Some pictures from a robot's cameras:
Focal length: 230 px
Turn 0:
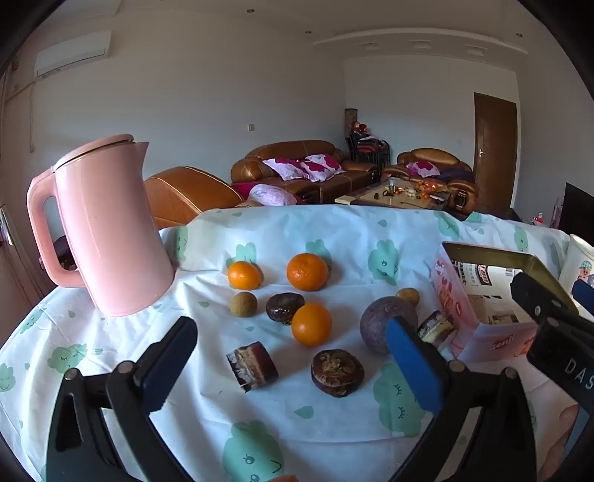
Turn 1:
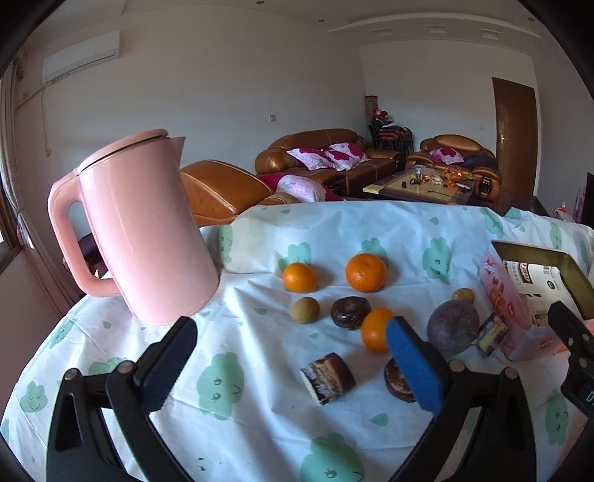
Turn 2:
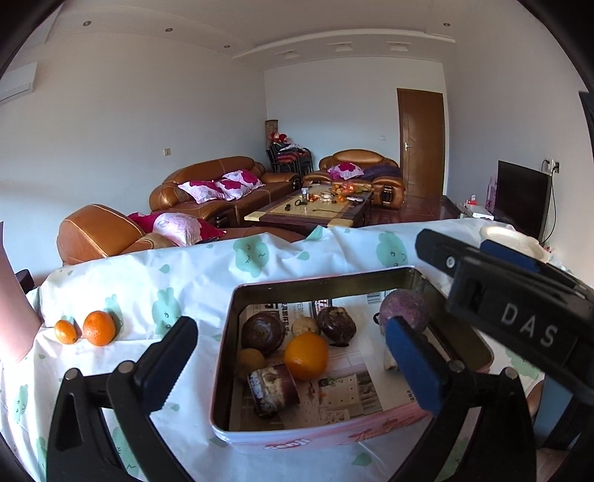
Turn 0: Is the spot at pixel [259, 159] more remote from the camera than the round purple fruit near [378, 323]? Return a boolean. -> True
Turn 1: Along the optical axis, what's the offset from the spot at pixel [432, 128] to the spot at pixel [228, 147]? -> -83.7 cm.
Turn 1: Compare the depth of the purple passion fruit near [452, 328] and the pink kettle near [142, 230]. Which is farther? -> The pink kettle.
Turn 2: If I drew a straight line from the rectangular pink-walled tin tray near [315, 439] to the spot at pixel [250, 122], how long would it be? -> 445.4 cm.
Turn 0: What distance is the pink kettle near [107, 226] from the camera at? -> 19.7 cm.
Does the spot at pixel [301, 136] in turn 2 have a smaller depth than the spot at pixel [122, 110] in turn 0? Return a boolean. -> False
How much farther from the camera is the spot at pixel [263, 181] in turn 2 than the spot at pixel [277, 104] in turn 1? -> 92.9 cm.
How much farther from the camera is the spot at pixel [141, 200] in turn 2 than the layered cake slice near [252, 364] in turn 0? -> 198.6 cm.
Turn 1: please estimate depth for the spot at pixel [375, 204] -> 29.3 cm.
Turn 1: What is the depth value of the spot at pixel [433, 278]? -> 24.1 cm.
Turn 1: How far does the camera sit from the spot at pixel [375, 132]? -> 354.7 cm.
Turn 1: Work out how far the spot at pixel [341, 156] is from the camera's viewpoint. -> 252.4 cm.
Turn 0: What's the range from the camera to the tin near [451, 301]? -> 18.8 cm.
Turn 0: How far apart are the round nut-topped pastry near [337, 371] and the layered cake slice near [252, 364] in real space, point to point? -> 6.1 cm.
